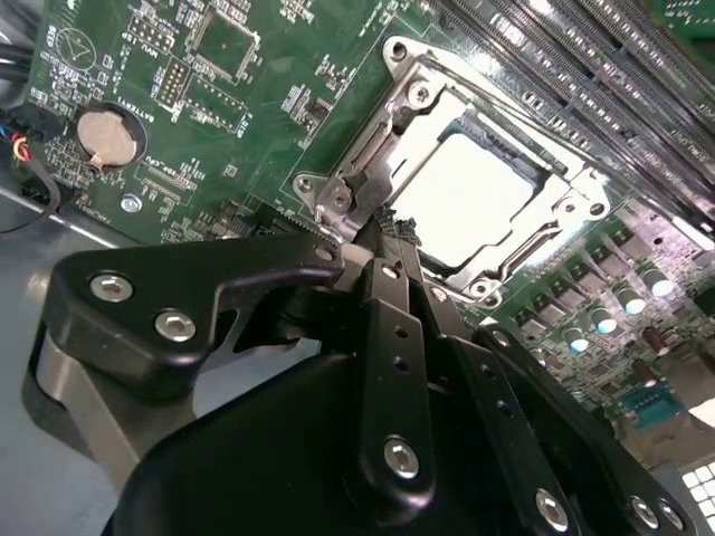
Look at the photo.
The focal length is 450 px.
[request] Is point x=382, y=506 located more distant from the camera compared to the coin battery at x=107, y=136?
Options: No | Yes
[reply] No
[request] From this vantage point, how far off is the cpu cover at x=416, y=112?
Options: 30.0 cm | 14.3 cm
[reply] 14.3 cm
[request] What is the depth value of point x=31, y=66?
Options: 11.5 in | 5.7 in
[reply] 5.7 in
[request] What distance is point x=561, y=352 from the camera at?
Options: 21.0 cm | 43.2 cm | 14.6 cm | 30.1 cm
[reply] 21.0 cm
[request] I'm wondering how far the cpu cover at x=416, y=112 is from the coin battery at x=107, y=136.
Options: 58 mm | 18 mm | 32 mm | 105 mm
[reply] 105 mm
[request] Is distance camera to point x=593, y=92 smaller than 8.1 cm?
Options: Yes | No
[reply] No
